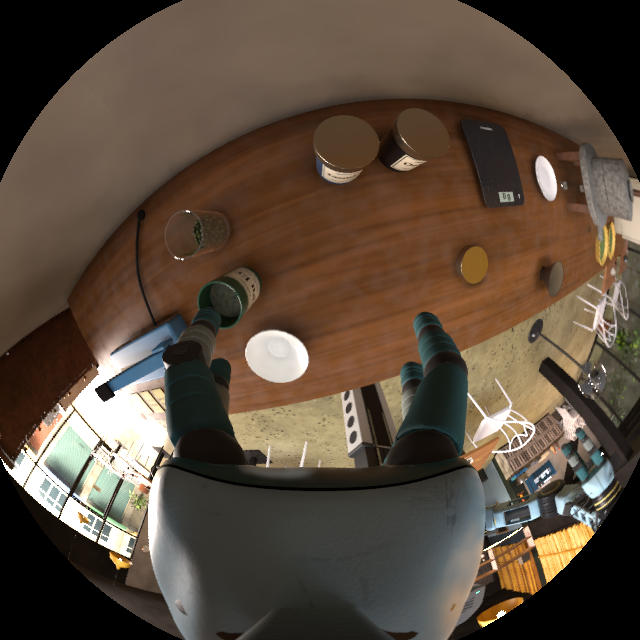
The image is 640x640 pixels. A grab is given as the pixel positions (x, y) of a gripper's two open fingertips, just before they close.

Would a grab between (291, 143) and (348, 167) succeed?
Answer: No

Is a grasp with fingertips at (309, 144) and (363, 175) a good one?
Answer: Yes

